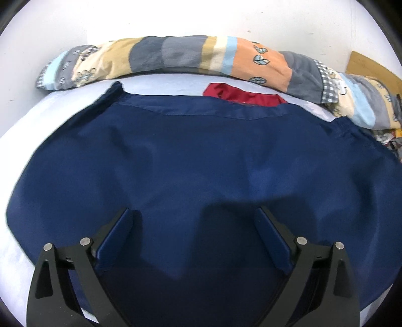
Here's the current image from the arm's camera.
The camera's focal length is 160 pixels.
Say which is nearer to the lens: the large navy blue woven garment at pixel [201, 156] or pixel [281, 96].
the large navy blue woven garment at pixel [201, 156]
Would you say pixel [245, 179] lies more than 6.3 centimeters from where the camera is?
yes
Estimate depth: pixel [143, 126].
17.4 centimeters
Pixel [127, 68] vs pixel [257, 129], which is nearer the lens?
pixel [257, 129]
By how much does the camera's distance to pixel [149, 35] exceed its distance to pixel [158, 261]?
55.9 centimeters
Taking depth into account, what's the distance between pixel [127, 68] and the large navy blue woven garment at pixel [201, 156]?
42.3 centimeters
